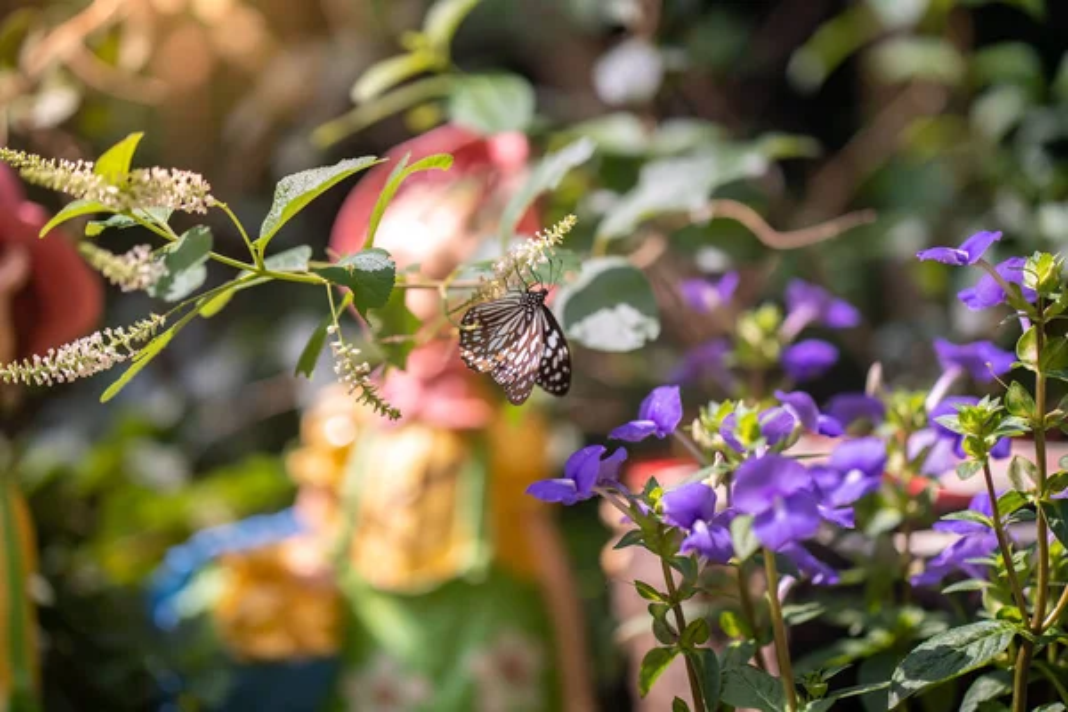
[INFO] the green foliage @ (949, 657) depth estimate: 644 mm.
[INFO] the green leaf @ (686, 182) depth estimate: 994 mm.
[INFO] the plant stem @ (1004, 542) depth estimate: 649 mm.
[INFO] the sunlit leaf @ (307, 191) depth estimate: 641 mm.
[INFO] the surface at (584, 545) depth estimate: 1470 mm.
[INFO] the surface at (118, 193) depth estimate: 621 mm.
